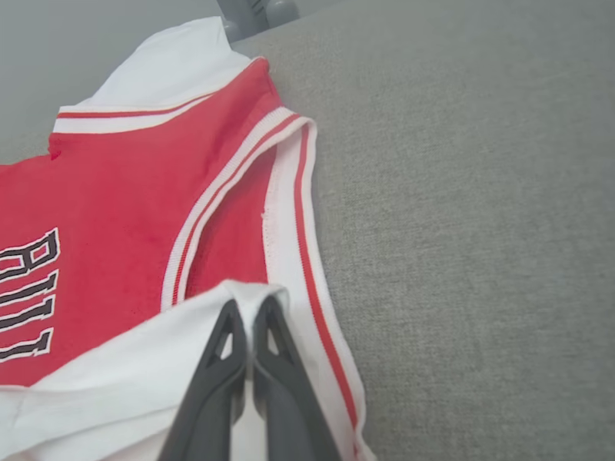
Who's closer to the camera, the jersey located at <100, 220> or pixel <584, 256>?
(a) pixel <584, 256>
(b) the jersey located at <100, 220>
(a)
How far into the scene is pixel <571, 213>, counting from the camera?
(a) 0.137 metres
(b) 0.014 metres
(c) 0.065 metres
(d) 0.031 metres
(a)
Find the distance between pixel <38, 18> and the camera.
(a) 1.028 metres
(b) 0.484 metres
(b)
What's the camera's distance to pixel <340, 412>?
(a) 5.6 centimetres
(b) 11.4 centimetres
(b)
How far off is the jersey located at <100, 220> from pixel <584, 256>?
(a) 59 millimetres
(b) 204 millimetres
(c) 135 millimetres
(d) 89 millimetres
(b)
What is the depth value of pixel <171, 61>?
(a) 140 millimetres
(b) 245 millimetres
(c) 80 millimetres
(b)
